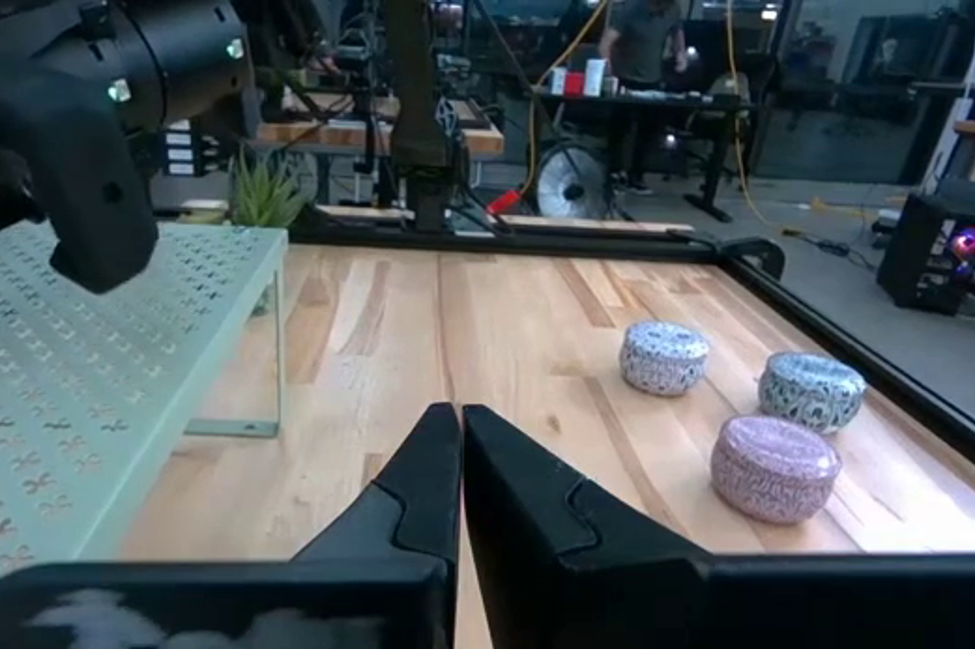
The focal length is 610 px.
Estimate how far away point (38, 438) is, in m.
0.163
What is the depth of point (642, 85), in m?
4.095
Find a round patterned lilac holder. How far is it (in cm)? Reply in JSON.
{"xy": [775, 464], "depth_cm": 33.2}
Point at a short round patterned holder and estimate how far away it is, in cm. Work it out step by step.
Location: (663, 356)
Opposite edges: (654, 394), (671, 325)
Span in pixels = √((671 − 654)² + (394 − 325)²) = 71 px
True span ≈ 5.7 cm
Depth = focal length × true span ÷ span in pixels = 610 × 5.7 ÷ 71 = 49.0 cm
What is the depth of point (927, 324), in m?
2.708
